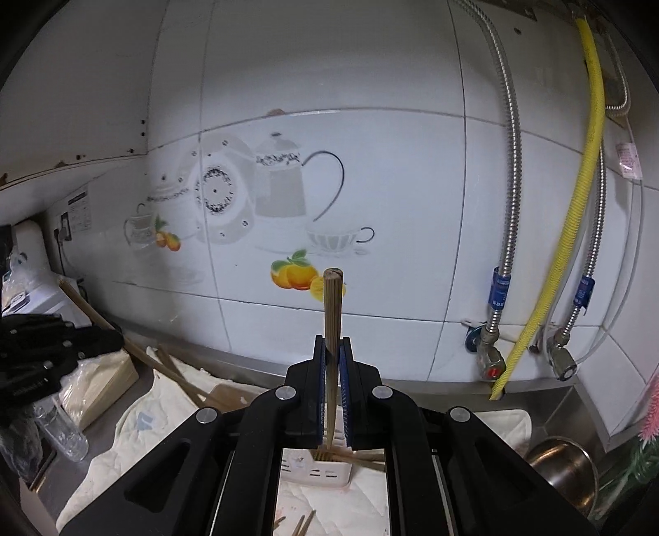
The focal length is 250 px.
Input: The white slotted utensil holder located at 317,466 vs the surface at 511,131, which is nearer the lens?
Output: The surface at 511,131
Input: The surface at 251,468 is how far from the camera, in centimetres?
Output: About 4.3 cm
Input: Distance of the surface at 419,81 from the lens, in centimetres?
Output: About 19.8 cm
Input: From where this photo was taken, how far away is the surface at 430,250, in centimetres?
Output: About 27.4 cm
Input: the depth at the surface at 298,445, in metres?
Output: About 0.062 m
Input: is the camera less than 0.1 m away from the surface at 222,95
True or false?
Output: False
